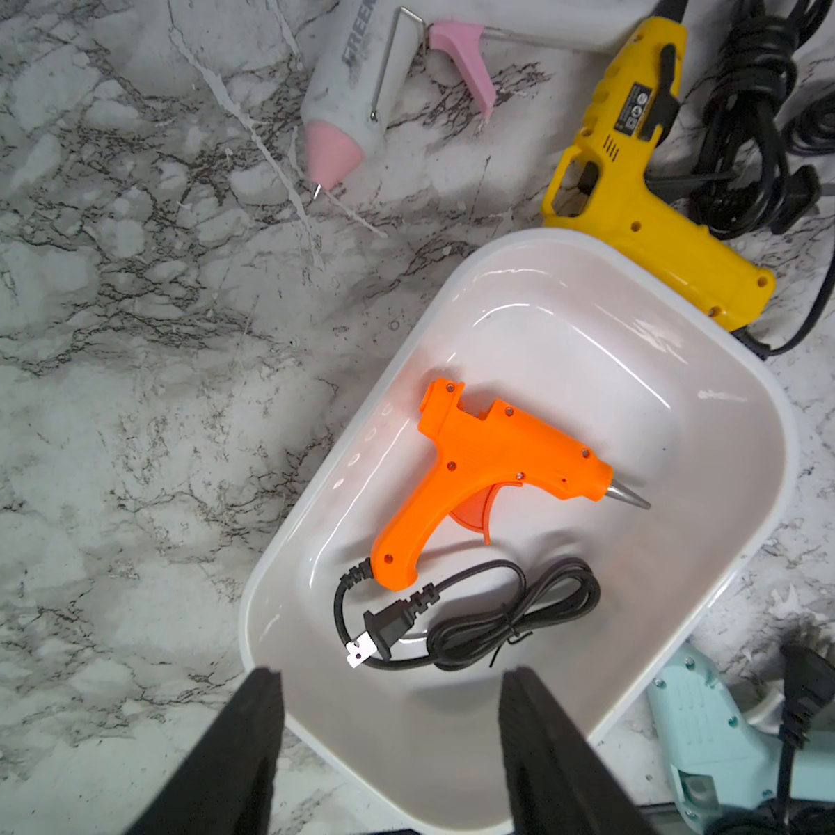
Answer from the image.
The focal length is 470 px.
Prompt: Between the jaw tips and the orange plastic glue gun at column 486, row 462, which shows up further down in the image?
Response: The jaw tips

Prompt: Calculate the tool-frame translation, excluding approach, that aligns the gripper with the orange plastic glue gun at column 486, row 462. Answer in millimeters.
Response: 52 mm to the right; 32 mm down

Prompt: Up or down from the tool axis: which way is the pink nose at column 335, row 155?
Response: Up

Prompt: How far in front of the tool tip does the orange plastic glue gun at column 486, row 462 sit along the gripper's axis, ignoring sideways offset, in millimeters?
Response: 137 mm

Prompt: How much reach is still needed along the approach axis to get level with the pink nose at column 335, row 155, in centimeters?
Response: 20.0 cm

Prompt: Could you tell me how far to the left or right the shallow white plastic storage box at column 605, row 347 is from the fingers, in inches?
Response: 4.5 in to the right

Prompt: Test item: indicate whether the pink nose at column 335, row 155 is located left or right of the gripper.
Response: Left

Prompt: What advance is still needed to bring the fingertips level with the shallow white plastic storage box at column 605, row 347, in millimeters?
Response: 168 mm

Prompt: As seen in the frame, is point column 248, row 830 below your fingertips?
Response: Yes

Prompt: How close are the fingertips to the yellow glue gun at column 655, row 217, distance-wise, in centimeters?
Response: 22.2 cm

